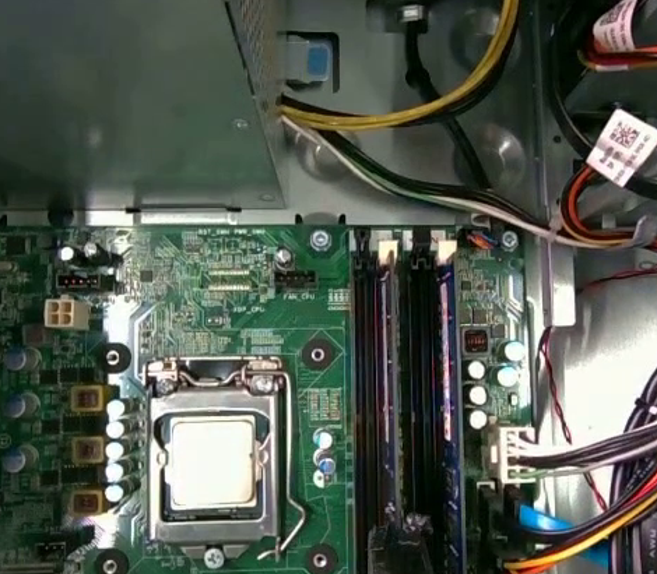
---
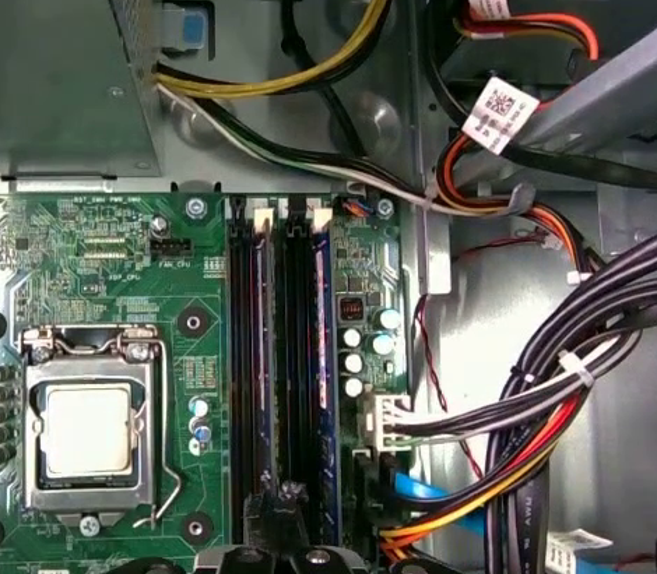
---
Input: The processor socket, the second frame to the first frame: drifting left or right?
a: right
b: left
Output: a
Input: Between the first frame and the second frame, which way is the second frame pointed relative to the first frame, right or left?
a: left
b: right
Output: b
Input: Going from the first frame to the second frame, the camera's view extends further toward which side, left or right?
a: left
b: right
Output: b
